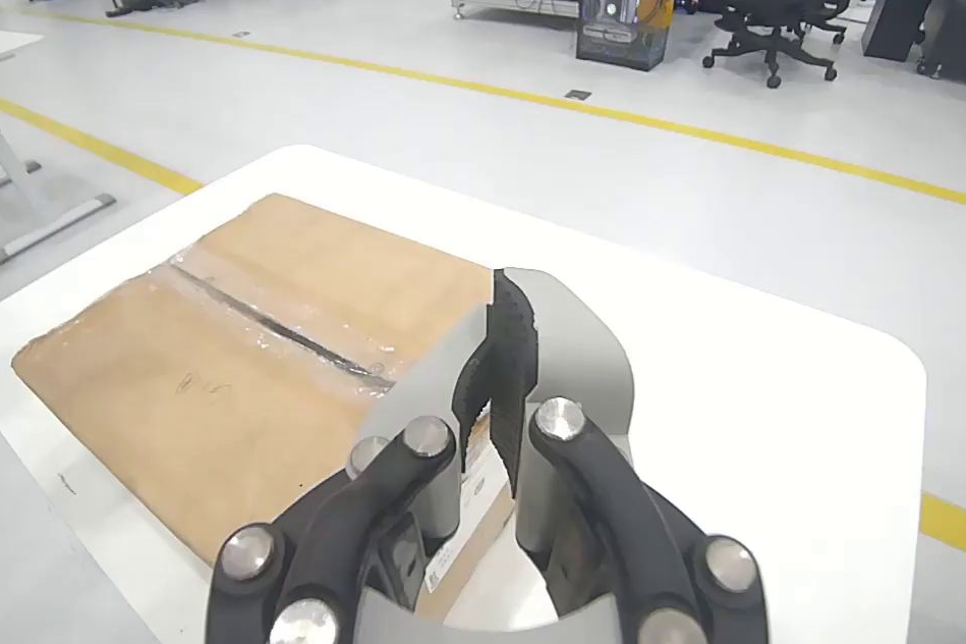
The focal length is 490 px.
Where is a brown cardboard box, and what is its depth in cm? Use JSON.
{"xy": [204, 410], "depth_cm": 28.2}
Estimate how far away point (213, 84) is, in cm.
282.7
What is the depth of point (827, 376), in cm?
47.2
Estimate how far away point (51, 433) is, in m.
0.470
